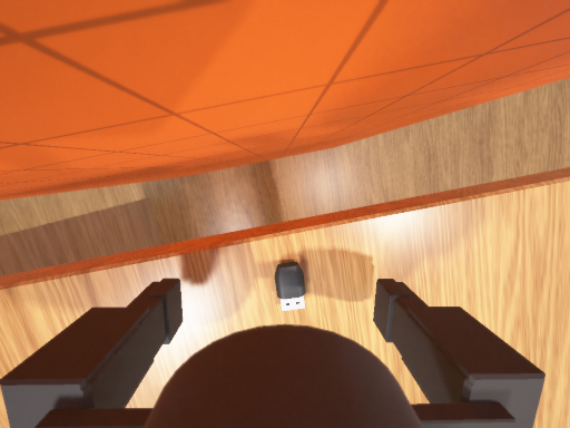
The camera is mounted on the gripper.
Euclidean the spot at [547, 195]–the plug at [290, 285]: 163 mm
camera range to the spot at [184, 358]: 166 mm
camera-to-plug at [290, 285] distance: 148 mm
